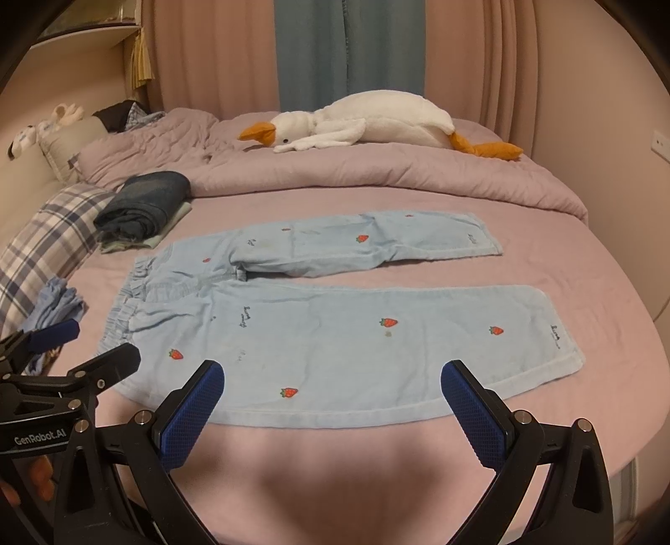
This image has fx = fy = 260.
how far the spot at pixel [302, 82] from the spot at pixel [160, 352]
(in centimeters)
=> 123.8 centimeters
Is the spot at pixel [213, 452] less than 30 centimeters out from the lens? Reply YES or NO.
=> YES
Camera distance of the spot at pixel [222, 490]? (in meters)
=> That's 0.157 meters.
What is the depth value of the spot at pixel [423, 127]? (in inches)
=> 24.0 inches, roughly.
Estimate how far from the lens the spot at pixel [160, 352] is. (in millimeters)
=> Looks like 265 millimeters.
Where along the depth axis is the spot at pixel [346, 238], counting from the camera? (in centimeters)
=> I'd estimate 40.1 centimeters.
